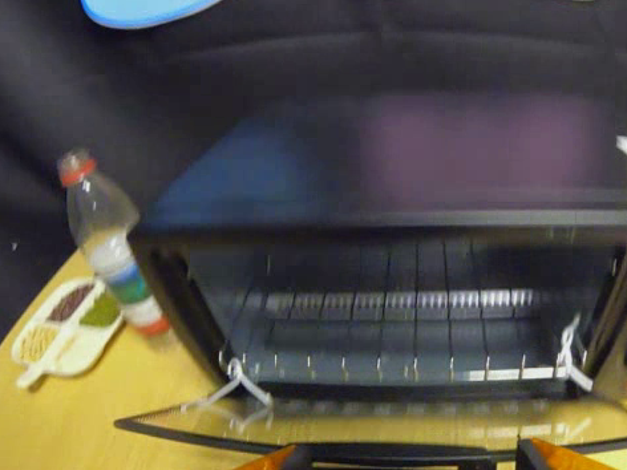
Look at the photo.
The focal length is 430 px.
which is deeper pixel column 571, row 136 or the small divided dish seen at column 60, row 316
the small divided dish seen at column 60, row 316
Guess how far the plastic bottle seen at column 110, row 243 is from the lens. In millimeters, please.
roughly 319 mm
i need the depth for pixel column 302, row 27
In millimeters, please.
roughly 542 mm
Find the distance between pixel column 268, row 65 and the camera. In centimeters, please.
roughly 58.2 cm
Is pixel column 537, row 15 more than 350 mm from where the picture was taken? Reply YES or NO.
YES
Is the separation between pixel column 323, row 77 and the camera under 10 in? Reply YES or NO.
NO
